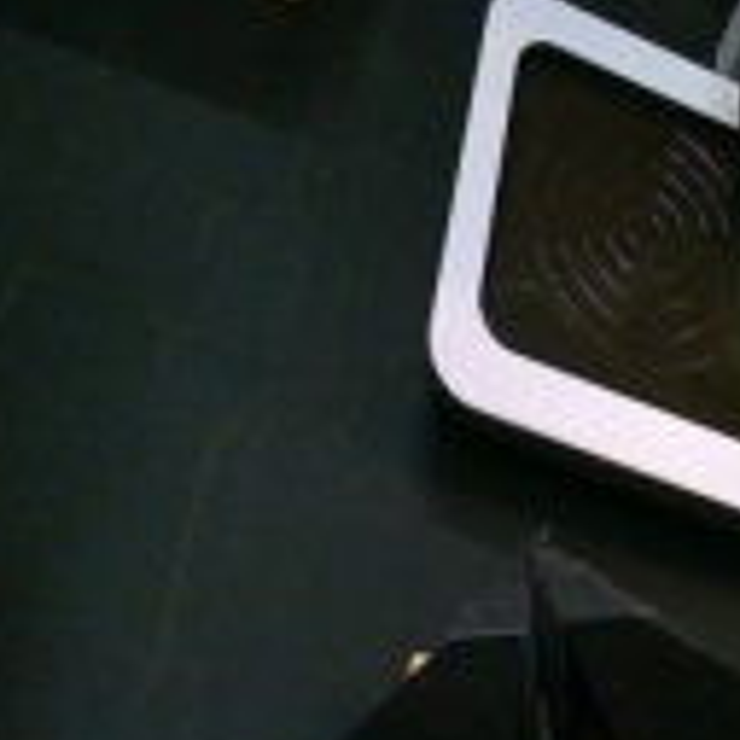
Q: So how much further back is the spot at (259,265) than the spot at (323,702), then? Report lengths in cm.
A: 5.1 centimetres
Q: Estimate how far from the lens the desk located at (125,579) is. Report lengths in cm.
A: 26.6 centimetres
Q: I'd like the distance from the camera to the spot at (480,515). Report lengths in cm.
A: 28.6 centimetres
Q: how much further is the spot at (300,201) than the spot at (311,603) from the cam
Report lengths in cm.
A: 5.2 centimetres
Q: How far is the spot at (265,521) from where the picture was taken? Report lengths in cm.
A: 27.7 centimetres
Q: How far away from the viewer does the spot at (655,201) sit? Report lengths in cm.
A: 31.8 centimetres
